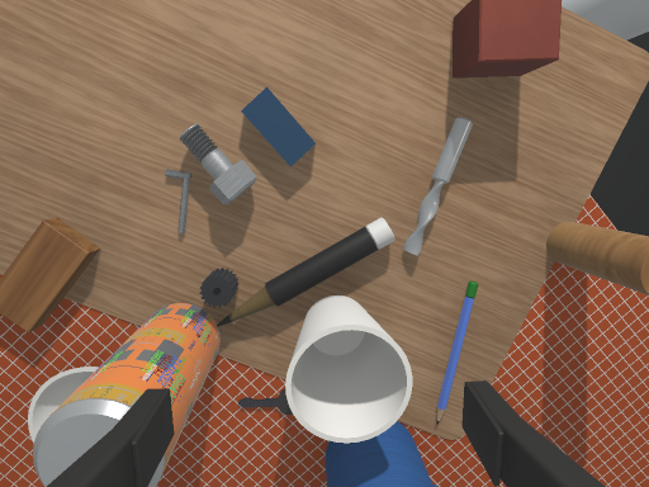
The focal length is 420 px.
* **Euclidean the block at (278,127)–the marker at (316,269):** 3.7 inches
* **the gear at (222,282) distance from lens:** 10.8 inches
* **Distance (the point at (188,58), the key at (269,402)):** 9.6 inches
* **the cup at (346,373) z distance from camera:** 11.3 inches
* **depth of the bolt at (218,166):** 10.5 inches
* **foreground pick, the can at (134,368) vs the key at (269,402):** The can
